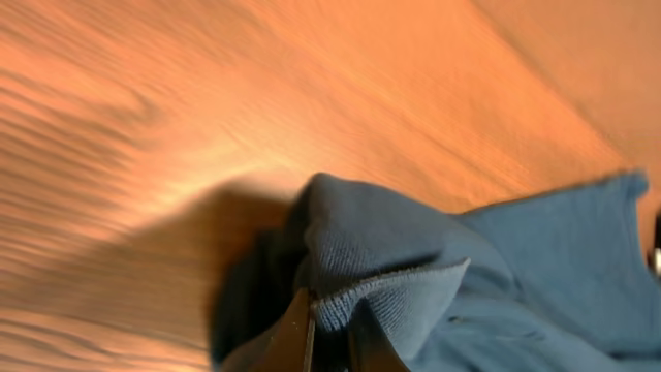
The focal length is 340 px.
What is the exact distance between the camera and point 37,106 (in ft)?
0.561

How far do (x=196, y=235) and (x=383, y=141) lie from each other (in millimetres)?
163

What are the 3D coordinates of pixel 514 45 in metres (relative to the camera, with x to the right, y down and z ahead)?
(0.215, -0.165, 0.391)

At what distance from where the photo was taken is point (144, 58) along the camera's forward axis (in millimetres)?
197

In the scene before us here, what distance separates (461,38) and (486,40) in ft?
0.144

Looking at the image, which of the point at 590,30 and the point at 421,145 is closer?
the point at 421,145

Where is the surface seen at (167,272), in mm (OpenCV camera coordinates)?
(-96, 50, 195)

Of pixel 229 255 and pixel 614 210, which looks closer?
pixel 229 255

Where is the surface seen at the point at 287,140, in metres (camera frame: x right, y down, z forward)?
(-0.031, -0.033, 0.240)

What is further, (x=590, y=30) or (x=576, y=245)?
(x=576, y=245)

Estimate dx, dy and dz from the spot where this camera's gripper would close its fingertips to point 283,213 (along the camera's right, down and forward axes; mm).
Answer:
(-33, -15, 138)

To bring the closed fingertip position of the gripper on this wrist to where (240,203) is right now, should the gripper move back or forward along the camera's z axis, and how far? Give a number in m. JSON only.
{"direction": "forward", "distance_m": 0.124}

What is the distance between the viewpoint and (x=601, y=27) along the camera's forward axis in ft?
1.126

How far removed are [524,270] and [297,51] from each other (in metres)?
0.331

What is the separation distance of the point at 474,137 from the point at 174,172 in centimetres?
28.2

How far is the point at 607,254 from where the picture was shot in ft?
1.516

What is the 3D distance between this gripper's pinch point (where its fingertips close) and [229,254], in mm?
135

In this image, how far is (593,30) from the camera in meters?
0.350

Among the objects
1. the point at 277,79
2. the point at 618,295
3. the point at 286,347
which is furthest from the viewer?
the point at 618,295

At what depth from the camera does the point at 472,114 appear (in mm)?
343

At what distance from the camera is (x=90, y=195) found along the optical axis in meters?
0.179

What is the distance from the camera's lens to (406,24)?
1.008ft

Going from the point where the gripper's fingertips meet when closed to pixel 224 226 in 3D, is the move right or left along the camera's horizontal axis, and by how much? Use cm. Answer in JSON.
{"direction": "left", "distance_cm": 6.7}

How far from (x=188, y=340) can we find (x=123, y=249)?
0.214 feet

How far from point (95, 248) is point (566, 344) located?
1.597 feet

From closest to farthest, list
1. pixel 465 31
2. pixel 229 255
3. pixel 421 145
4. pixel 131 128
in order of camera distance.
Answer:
pixel 131 128 → pixel 229 255 → pixel 421 145 → pixel 465 31

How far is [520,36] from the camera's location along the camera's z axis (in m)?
0.382
